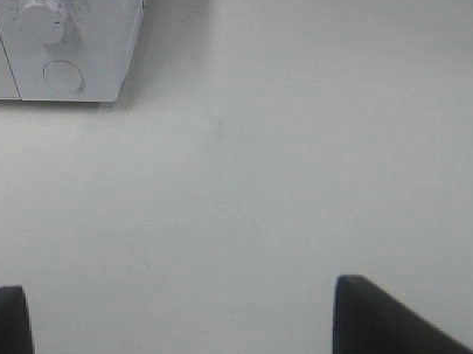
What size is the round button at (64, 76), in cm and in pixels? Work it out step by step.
Real size: about 3.4 cm
Opposite edges: (44, 76), (82, 76)
Size in pixels = 82 - 44 = 38 px
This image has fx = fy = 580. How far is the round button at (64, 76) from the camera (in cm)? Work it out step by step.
Distance = focal length * real size / size in pixels = 580 * 3.4 / 38 = 51.9 cm
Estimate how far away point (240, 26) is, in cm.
65.0
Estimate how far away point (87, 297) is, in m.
0.413
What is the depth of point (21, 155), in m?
0.514
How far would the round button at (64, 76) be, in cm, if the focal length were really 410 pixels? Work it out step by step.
Distance = focal length * real size / size in pixels = 410 * 3.4 / 38 = 36.7 cm
